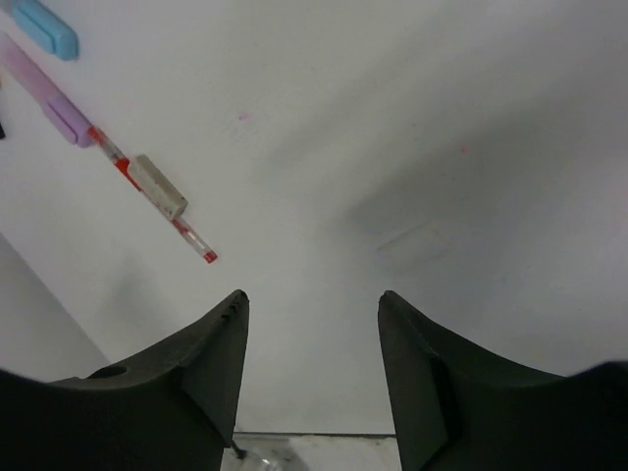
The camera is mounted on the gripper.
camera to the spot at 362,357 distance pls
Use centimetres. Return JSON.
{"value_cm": 28.3}
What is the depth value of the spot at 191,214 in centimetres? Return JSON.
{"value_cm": 31.3}
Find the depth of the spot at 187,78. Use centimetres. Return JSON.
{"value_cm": 24.7}
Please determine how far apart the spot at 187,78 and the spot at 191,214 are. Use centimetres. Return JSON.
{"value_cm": 10.8}
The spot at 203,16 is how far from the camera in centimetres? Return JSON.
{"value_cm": 21.8}
